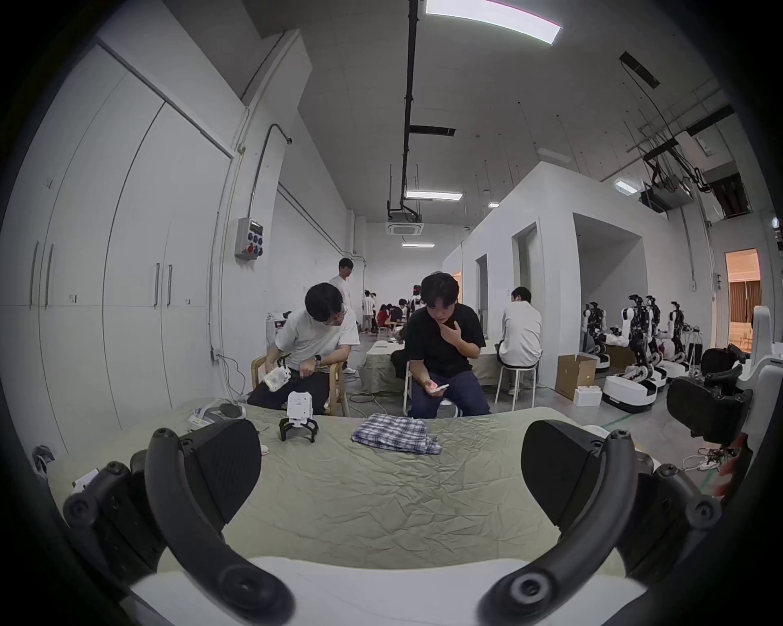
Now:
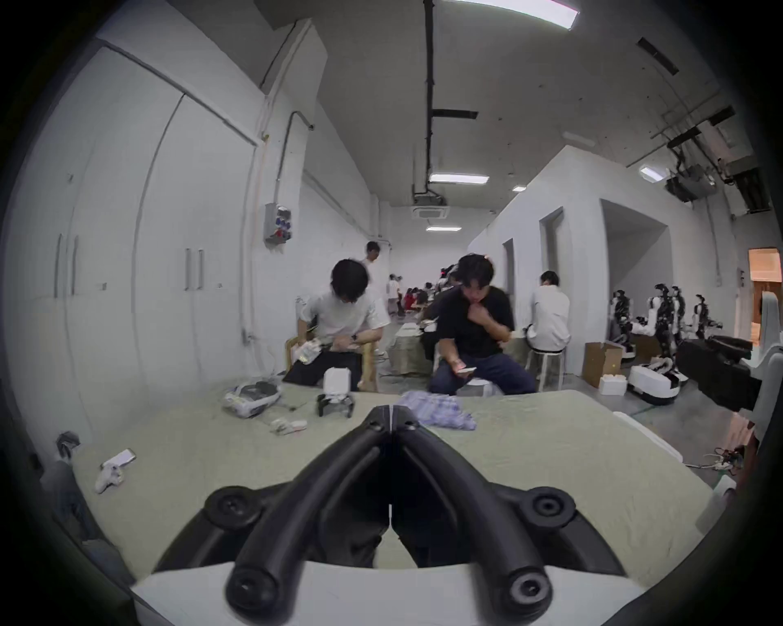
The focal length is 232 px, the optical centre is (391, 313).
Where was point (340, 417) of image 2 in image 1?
[303, 441]
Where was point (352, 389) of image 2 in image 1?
[316, 413]
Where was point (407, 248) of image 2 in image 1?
[381, 265]
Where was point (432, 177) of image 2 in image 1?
[408, 194]
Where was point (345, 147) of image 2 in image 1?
[323, 162]
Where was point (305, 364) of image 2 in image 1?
[273, 390]
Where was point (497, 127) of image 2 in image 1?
[473, 144]
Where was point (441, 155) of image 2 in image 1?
[417, 172]
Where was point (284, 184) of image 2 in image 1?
[258, 198]
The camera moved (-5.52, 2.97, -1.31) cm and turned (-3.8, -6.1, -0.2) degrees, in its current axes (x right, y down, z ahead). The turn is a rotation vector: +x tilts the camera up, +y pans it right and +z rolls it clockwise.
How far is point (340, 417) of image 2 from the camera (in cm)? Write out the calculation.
Match in image 1: (303, 441)
Lens distortion: too large to triangulate
Estimated depth ≈ 85.9 cm
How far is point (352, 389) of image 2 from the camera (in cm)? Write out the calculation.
Match in image 1: (316, 413)
Lens distortion: too large to triangulate
Estimated depth ≈ 121.6 cm
